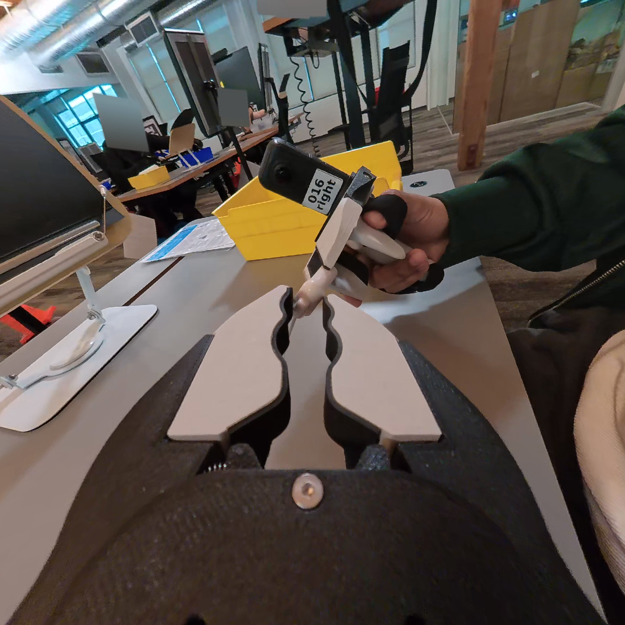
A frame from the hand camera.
Does point (437, 102) or point (464, 380) sit farther from the camera?
Answer:
point (437, 102)
Point (23, 8) is how far from point (437, 102) in inches?
Answer:
approximately 264.9 inches
please estimate depth for point (540, 293)
(in inches)
Answer:
approximately 45.8 inches
Quick one: depth of point (23, 8) in inches?
Answer:
approximately 152.8 inches
